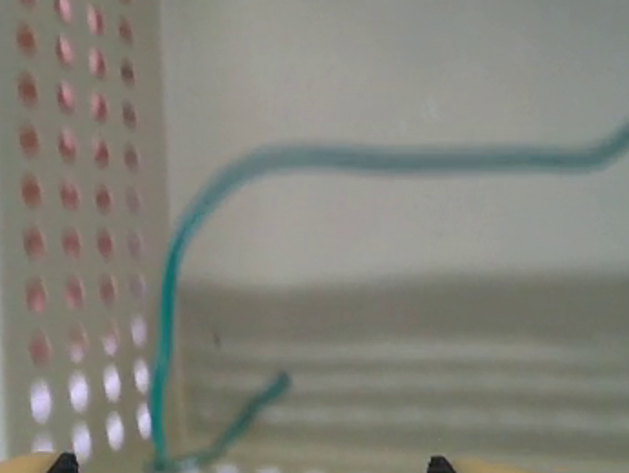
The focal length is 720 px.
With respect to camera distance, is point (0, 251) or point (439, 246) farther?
point (439, 246)

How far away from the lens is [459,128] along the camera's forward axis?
225mm

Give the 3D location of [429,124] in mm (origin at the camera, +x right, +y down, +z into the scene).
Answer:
(36, -35, 228)

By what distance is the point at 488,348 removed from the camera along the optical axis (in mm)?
222

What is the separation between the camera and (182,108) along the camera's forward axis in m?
0.257

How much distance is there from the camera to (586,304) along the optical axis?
21.2 centimetres

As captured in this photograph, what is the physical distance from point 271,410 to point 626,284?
117mm

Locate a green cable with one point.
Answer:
(395, 159)

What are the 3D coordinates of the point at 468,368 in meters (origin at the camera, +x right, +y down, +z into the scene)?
(0.046, 0.040, 0.224)

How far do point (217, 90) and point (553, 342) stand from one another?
0.138 metres

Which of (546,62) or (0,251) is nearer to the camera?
(0,251)

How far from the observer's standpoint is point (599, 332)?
21.1 cm

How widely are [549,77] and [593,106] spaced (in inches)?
0.59

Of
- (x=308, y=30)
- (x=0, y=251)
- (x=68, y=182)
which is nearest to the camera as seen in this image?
(x=0, y=251)

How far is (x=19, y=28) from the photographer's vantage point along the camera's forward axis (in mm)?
197

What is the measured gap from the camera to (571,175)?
21.4 centimetres

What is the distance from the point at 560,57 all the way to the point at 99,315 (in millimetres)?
159

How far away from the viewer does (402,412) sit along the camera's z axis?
23.0 centimetres

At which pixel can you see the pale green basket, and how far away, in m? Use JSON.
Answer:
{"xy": [59, 100], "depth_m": 0.214}
